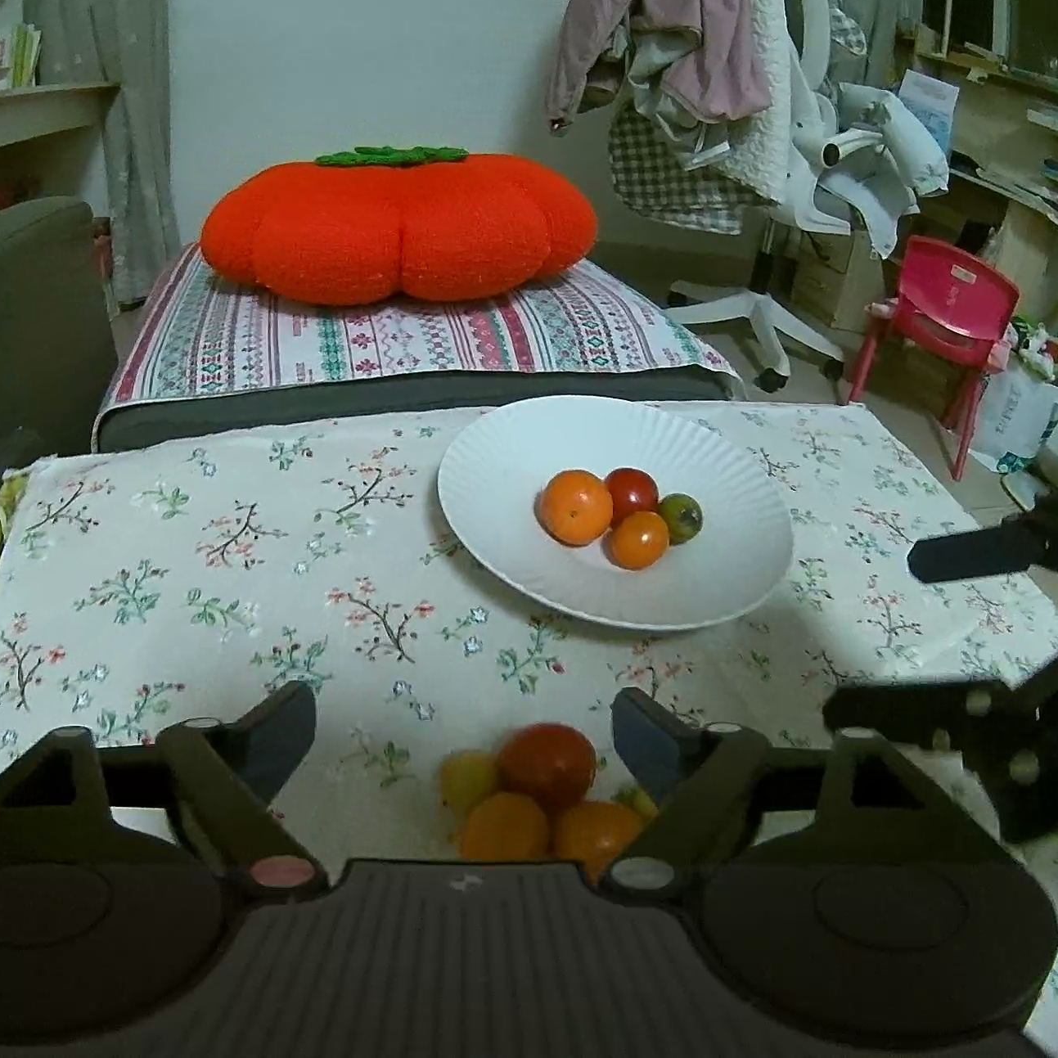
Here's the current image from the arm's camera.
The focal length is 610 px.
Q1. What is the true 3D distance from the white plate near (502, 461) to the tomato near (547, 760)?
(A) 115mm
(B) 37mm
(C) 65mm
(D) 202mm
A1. (D)

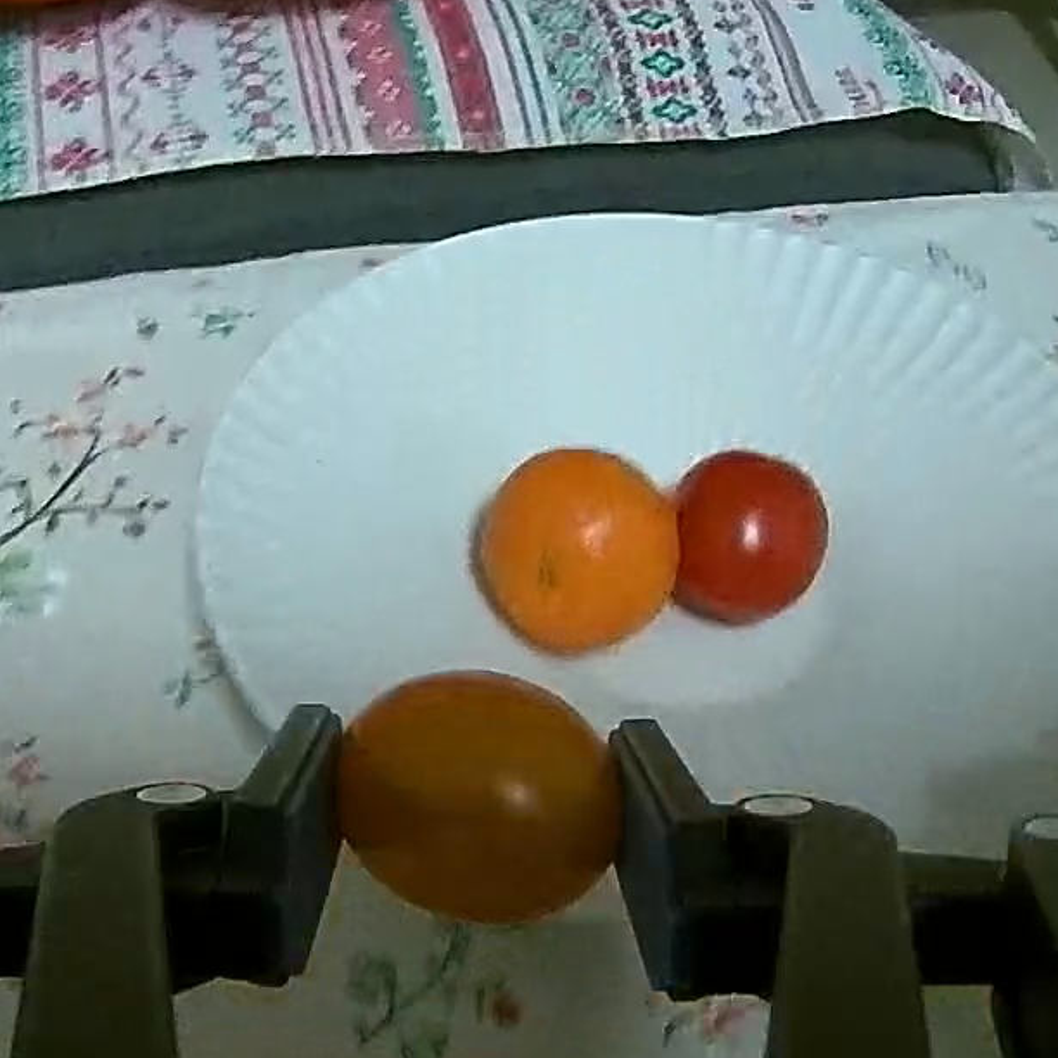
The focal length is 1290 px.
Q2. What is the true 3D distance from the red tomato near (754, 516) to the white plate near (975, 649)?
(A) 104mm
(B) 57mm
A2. (B)

